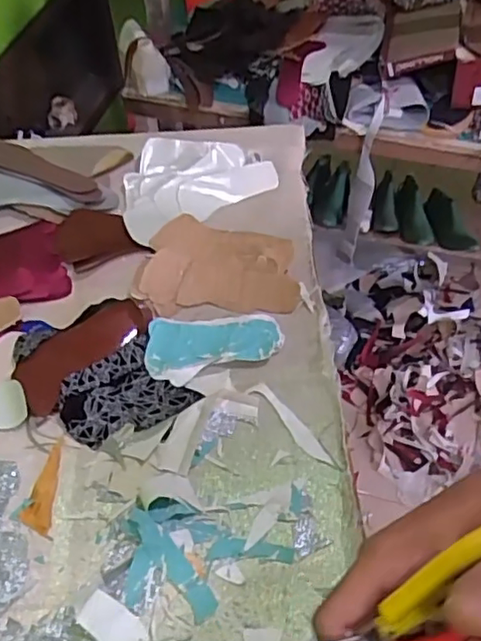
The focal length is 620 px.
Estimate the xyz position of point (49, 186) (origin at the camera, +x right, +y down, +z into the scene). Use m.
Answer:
(-0.287, -0.194, 0.969)

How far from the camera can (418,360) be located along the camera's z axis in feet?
5.677

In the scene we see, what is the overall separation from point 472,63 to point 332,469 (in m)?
0.907

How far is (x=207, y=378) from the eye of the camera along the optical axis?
0.795 meters

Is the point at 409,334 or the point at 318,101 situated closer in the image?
the point at 318,101

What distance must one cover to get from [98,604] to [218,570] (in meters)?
0.130

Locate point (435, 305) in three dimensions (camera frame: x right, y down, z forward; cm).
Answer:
(57.1, -3.3, 181.7)

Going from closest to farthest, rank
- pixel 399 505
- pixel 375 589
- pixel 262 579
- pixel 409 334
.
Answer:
pixel 375 589 < pixel 262 579 < pixel 399 505 < pixel 409 334

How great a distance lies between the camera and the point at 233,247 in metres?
0.897

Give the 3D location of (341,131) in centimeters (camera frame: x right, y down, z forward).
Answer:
(19.9, -36.0, 127.9)

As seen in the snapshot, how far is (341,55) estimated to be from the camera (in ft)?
4.351

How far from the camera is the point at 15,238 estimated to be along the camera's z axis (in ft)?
3.085

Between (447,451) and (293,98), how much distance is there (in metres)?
0.915

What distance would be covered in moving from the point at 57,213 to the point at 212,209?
0.233 meters

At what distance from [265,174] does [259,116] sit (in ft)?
1.079

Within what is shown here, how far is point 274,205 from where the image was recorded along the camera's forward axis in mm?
1004

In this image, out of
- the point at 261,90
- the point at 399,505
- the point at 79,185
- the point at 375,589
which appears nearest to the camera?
the point at 375,589

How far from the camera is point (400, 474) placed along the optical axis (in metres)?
1.524

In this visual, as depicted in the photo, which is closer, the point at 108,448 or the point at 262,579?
the point at 262,579

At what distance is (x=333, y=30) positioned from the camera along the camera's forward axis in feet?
4.532

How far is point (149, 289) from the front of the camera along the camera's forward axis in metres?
0.868

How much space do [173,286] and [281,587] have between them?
436mm

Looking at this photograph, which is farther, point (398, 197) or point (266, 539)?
point (398, 197)
